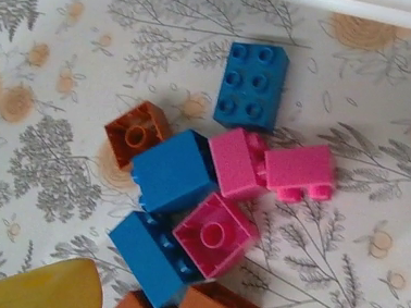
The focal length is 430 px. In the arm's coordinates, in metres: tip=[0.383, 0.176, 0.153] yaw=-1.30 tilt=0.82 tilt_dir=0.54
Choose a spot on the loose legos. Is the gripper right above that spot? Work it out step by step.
Loose legos: at (212, 182)
Where the gripper would land: (335, 270)
Error right in the image ≈ -0.056 m
Error up in the image ≈ 0.044 m
Image right, in the arm's axes = (cos(yaw), sin(yaw)) = (cos(-1.30), sin(-1.30)) = (0.267, -0.964)
Image up, in the arm's axes = (-sin(yaw), cos(yaw)) = (0.964, 0.267)
Move = error right * image right + error up * image up = -0.056 * (0.267, -0.964) + 0.044 * (0.964, 0.267) = (0.027, 0.066) m
Target = tip + move = (0.383, 0.176) + (0.027, 0.066) = (0.410, 0.242) m
Length of the move = sqrt(0.027^2 + 0.066^2) = 0.071 m
Lined up (within 0.02 m)? 0.071 >= 0.02, so no
